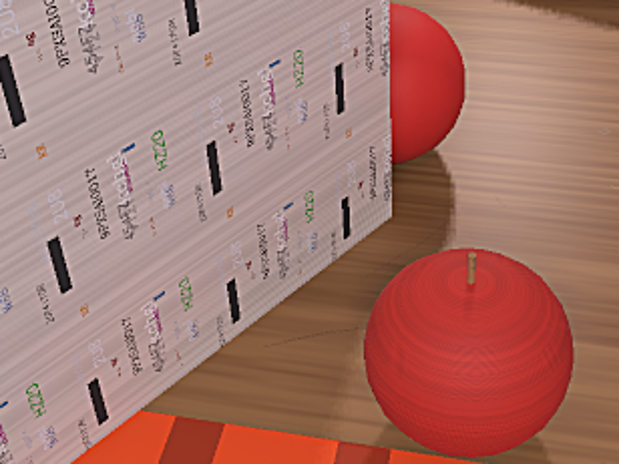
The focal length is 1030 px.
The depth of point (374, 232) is 0.408 metres.
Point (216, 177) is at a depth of 0.324 metres.
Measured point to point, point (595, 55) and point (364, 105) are 0.183 metres apart.
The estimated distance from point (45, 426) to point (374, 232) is 0.151 metres.
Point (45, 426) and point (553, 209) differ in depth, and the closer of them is point (45, 426).
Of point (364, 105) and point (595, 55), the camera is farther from point (595, 55).
